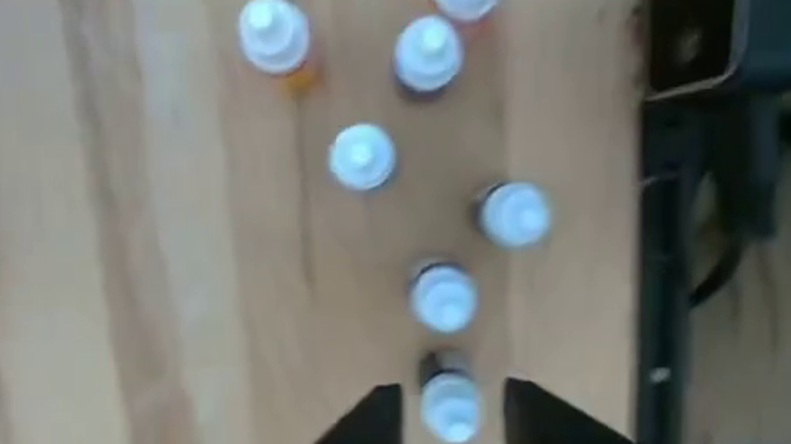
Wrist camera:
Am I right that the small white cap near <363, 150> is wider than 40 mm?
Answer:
no
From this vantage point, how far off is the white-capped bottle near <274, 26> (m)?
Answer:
0.140 m
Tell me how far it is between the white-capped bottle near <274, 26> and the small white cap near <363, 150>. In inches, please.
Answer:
1.5 in
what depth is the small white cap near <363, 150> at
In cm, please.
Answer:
14.4 cm
